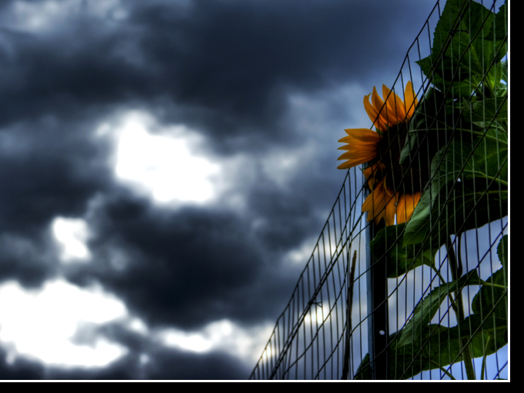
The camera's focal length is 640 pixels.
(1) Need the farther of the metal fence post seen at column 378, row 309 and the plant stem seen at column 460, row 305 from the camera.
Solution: metal fence post
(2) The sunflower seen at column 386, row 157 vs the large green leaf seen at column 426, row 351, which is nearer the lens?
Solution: large green leaf
